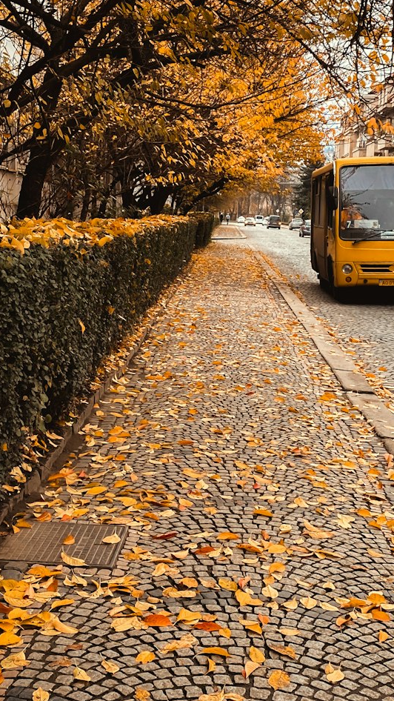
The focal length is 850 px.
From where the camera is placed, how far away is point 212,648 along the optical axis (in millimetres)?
3330

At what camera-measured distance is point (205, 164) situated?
1603 centimetres

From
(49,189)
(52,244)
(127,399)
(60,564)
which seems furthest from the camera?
(49,189)

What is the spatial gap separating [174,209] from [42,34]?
1696 cm

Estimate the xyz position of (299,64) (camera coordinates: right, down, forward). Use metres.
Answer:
(2.46, -6.85, 19.70)

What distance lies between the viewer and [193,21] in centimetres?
763

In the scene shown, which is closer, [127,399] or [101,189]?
[127,399]

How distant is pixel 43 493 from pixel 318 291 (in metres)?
14.3

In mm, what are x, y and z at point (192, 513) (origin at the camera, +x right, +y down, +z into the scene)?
(-25, 888, 4749)

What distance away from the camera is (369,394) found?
25.9 ft

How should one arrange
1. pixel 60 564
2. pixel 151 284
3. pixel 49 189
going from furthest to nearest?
pixel 49 189
pixel 151 284
pixel 60 564

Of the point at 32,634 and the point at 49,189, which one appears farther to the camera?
the point at 49,189

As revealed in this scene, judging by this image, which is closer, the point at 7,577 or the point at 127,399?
the point at 7,577

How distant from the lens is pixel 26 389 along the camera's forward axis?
15.3ft

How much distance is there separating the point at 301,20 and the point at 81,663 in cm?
673

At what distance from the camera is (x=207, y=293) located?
16716mm

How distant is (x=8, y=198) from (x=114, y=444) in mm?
12129

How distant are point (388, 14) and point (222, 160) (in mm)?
10138

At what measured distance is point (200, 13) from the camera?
24.1 ft

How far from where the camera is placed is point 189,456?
5.81 meters

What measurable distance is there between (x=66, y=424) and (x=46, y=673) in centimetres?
296

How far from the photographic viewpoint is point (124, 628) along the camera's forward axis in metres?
3.47

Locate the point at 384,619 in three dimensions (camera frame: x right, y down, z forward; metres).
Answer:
(0.79, 1.12, 3.66)
